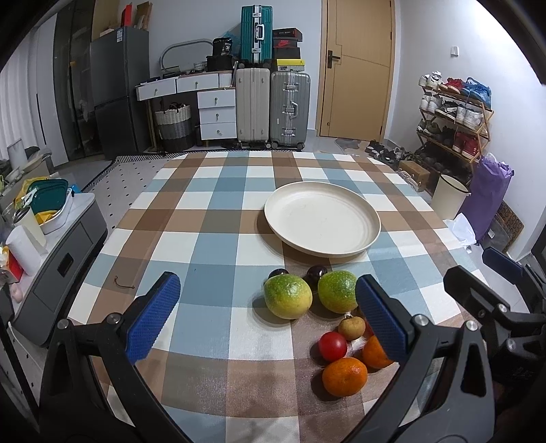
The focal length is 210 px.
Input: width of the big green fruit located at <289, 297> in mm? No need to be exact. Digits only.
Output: 47
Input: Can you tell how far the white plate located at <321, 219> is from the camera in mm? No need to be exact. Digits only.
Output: 352
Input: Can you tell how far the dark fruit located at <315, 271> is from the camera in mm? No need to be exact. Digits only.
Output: 244
